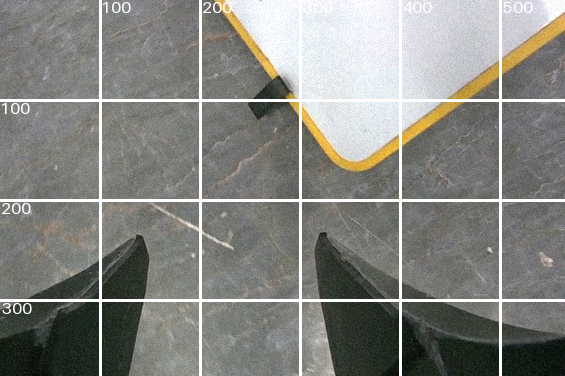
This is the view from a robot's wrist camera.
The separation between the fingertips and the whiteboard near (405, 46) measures 0.143 meters.
